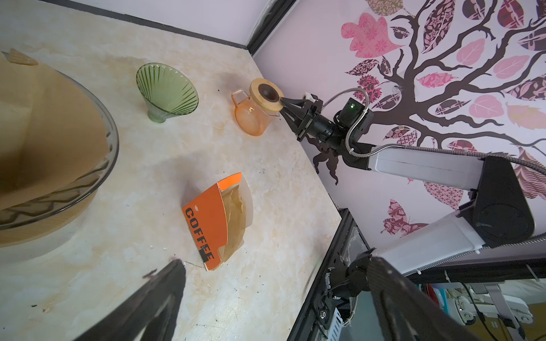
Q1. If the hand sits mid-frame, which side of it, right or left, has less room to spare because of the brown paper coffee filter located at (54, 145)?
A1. left

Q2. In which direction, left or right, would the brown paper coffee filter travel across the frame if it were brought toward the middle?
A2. right

